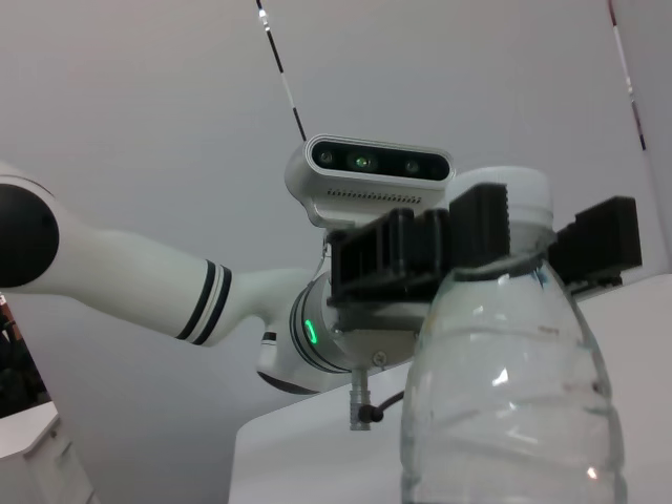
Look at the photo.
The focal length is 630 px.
1. Estimate the distance between the camera and point (522, 81).
A) 18 inches
B) 55 inches
C) 32 inches
C
2. Where along the depth axis is point (167, 443), counting from the camera?
A) 20 inches
B) 54 inches
C) 33 inches
C
3. For the log: distance between point (174, 479) and point (549, 166)?
A) 116 inches
B) 70 inches
C) 25 inches
D) 42 inches
C
4. In this photo, does point (164, 305) lie less than 10 inches from the point the shot was taken from?
A) No
B) Yes
A
5. Please report the distance between the lens and point (271, 80).
A) 31 inches
B) 61 inches
C) 16 inches
A
6. Has point (549, 166) got more than 53 inches of space between it and the camera?
A) No
B) Yes
A
7. Please report the distance between the lens and point (174, 479).
A) 68 inches
B) 96 inches
C) 34 inches
D) 48 inches
C
8. Report the depth value at point (254, 473).
A) 273 inches
B) 126 inches
C) 27 inches
D) 58 inches
C
